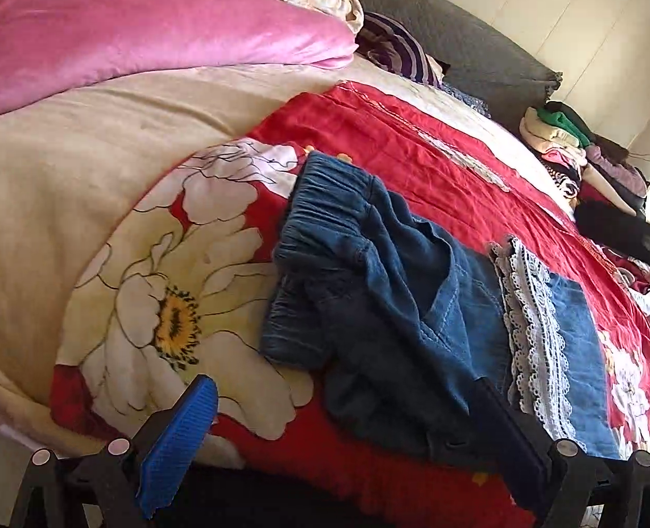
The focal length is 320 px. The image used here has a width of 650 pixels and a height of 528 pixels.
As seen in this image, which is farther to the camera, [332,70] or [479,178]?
[332,70]

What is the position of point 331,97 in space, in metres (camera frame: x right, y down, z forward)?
(0.006, -0.251, 0.434)

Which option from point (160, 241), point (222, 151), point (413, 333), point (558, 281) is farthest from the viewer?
point (558, 281)

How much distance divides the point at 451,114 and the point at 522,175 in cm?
40.1

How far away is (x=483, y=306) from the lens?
209 millimetres

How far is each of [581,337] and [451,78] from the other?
200.2cm

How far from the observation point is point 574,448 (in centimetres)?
5.4

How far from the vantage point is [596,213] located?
106mm

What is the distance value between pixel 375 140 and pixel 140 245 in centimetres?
28.2

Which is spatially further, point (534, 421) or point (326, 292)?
point (326, 292)

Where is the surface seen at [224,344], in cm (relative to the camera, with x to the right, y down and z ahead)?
(-4.7, 3.7, 14.1)

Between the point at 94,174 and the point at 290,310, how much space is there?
0.591 ft

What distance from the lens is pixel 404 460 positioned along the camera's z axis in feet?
0.451

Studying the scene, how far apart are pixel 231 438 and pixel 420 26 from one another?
7.334 ft

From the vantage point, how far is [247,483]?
0.116 m

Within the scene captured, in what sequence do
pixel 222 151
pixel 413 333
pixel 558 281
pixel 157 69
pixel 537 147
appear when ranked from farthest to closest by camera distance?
pixel 537 147 → pixel 157 69 → pixel 558 281 → pixel 222 151 → pixel 413 333

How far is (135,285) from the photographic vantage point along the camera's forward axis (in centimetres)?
14.6

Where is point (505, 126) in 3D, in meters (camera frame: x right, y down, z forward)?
(1.191, -0.960, 1.760)

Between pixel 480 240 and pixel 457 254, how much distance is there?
0.098 metres

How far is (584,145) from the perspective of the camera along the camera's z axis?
1345mm

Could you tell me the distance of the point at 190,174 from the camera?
20.7cm

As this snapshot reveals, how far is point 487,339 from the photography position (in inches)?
7.54

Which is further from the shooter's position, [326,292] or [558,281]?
[558,281]
